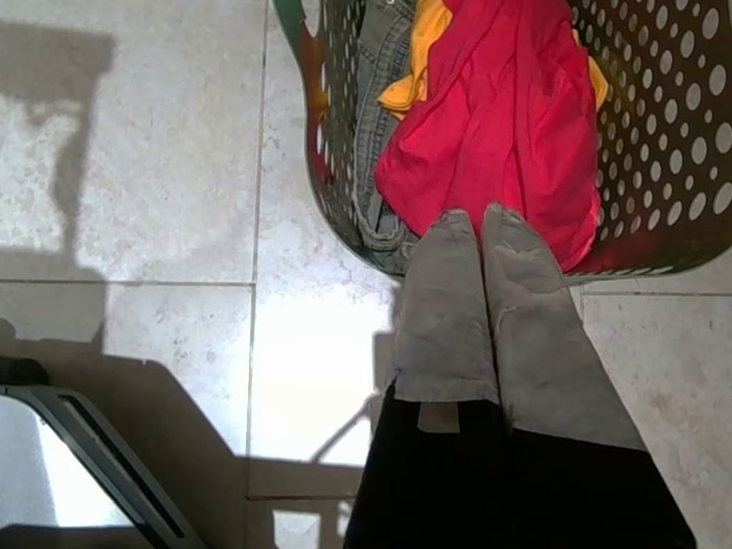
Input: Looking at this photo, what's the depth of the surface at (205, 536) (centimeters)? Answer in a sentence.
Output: The estimated depth of the surface at (205, 536) from the camera is 63.4 cm.
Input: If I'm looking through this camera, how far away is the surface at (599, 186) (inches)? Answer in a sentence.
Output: The surface at (599, 186) has a depth from the camera of 23.0 in.
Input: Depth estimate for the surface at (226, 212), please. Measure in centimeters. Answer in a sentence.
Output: From the viewpoint of this photo, the surface at (226, 212) is 66.6 cm away.
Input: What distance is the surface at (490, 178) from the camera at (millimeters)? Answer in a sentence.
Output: The distance between the lens and the surface at (490, 178) is 504 mm.
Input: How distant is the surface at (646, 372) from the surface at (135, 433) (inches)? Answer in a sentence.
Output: The surface at (135, 433) and the surface at (646, 372) are 20.1 in apart.
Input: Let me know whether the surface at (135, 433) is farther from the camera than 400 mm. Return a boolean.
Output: True
